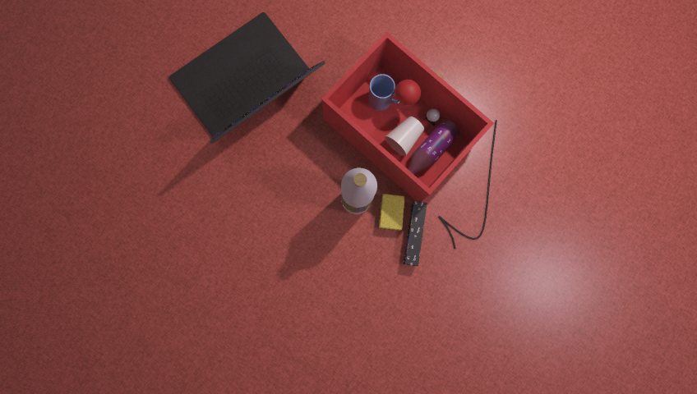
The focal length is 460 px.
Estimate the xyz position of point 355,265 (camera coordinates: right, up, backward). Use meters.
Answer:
(0.020, -0.197, -1.308)

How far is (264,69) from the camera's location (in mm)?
1381

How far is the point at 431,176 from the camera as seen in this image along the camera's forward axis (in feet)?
4.420

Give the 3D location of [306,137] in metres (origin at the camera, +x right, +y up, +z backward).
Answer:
(-0.127, 0.178, -1.363)

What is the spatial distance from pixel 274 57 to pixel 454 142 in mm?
603

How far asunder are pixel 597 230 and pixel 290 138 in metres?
0.942

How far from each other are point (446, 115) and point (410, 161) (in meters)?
0.180

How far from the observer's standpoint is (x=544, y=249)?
1.322 meters

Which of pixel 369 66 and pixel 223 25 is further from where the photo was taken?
pixel 223 25

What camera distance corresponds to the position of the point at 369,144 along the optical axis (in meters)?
1.217

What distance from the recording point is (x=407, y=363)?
1270mm

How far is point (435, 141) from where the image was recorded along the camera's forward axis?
4.255ft

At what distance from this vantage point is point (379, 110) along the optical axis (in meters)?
1.374

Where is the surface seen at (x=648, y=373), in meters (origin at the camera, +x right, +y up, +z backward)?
(0.840, -0.495, -1.273)

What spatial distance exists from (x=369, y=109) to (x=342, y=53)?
0.650 feet

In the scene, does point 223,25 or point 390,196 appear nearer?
point 390,196

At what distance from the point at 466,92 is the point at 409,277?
23.08 inches

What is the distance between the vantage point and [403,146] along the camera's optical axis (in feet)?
4.201

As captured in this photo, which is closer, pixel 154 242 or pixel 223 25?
pixel 154 242

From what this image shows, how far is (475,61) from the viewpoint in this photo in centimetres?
140.6

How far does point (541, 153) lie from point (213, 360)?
1.124 m
